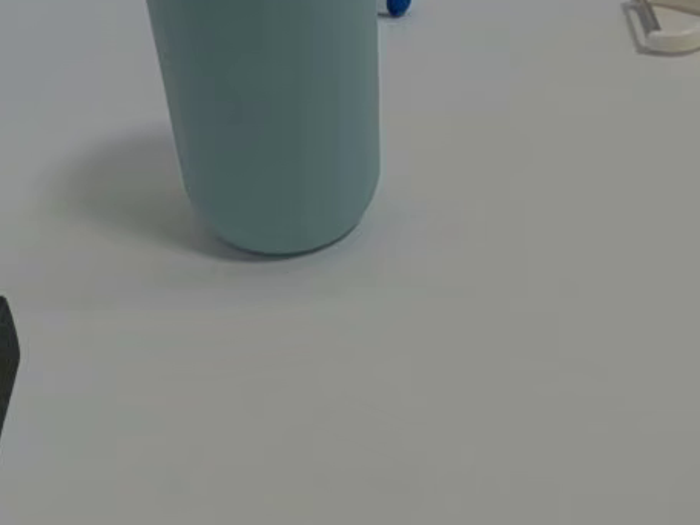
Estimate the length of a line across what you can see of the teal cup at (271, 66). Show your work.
Physical span ≈ 6.7 cm
Endpoints: (162, 77), (377, 56)
Span in the image = √((377 − 162)² + (77 − 56)²) = 216 px
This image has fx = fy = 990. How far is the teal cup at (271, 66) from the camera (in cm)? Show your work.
Depth = focal length × physical span ÷ span in the image = 990 × 6.7 ÷ 216 = 30.7 cm
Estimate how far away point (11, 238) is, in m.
0.364
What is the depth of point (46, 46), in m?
0.508
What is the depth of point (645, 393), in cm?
27.3
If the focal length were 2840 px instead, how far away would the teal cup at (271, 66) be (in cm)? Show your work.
Depth = focal length × physical span ÷ span in the image = 2840 × 6.7 ÷ 216 = 88.1 cm
